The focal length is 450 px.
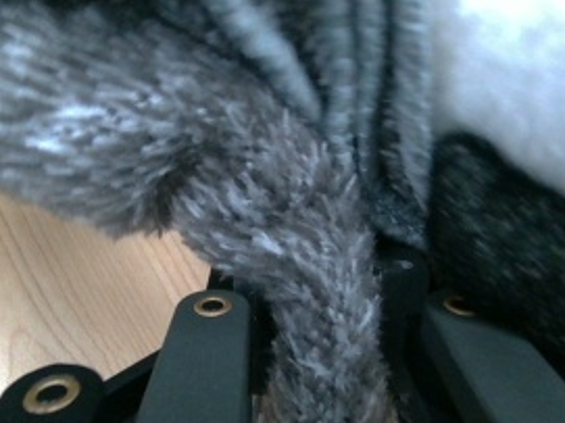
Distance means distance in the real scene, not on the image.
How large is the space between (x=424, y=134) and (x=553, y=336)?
0.114 feet

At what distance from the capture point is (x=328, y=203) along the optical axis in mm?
74

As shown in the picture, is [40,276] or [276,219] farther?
[40,276]

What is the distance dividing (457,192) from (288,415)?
1.76 inches

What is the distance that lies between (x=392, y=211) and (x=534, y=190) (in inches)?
1.00

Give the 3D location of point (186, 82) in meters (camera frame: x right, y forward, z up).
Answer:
(-0.015, 0.068, 0.020)

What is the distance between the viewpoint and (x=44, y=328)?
0.516ft

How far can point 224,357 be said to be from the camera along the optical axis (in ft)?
0.202

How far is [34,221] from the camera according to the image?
7.01 inches

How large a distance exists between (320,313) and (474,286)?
0.082 ft

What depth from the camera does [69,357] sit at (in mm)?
153

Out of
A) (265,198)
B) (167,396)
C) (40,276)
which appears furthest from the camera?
(40,276)

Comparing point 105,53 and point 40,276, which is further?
point 40,276

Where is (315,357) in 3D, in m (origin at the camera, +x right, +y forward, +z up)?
(0.005, 0.073, -0.023)

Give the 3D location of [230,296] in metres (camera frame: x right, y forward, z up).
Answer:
(-0.009, 0.076, -0.014)

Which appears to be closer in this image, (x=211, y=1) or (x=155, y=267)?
(x=211, y=1)

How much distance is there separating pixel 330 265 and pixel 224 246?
18 mm

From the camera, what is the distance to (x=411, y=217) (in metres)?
0.079

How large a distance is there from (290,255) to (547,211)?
1.77 inches

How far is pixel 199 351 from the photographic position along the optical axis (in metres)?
0.063

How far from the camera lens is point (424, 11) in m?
0.064

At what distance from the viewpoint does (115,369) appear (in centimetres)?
15.1

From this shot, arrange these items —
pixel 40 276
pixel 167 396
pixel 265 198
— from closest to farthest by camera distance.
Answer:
pixel 167 396 < pixel 265 198 < pixel 40 276
